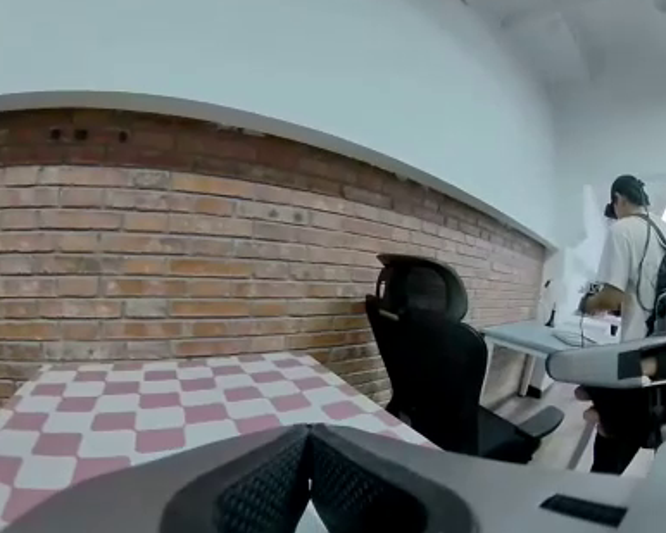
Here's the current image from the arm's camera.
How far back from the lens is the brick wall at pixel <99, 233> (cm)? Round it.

52 cm

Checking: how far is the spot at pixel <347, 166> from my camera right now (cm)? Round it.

92 cm

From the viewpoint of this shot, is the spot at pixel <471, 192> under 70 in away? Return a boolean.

True

